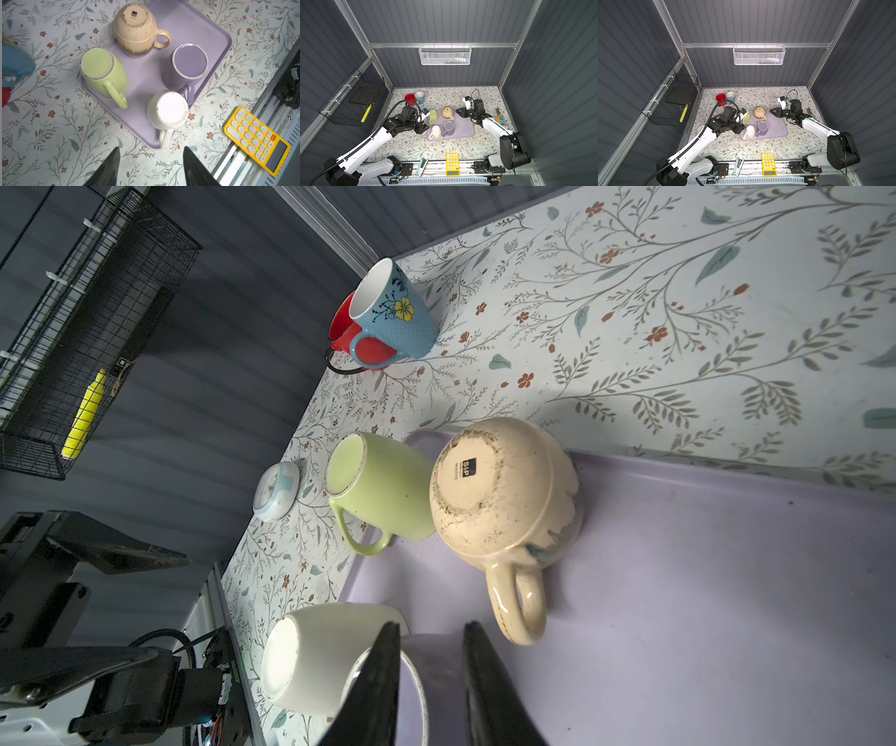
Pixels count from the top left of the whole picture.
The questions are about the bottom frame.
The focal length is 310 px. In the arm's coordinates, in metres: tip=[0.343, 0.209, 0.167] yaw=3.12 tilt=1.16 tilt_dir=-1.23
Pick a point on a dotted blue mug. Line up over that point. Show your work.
Dotted blue mug: at (403, 317)
Going straight down, the gripper lands at: (583, 654)
Gap right in the image ≈ -0.107 m
Gap up in the image ≈ 0.338 m
Image right, in the arm's axes = (cos(yaw), sin(yaw)) = (cos(3.12), sin(3.12)) = (-1.000, 0.022)
Image up, in the arm's axes = (-sin(yaw), cos(yaw)) = (-0.022, -1.000)
Move = gap right × image right + gap up × image up = -0.107 × (-1.000, 0.022) + 0.338 × (-0.022, -1.000) = (0.100, -0.340) m
New position = tip + move = (0.343, 0.209) + (0.100, -0.340) = (0.443, -0.131) m
Distance to move = √(0.100² + (-0.340)²) = 0.354 m
Lined up before the move (within 0.02 m)? 0.354 ≥ 0.02, so no
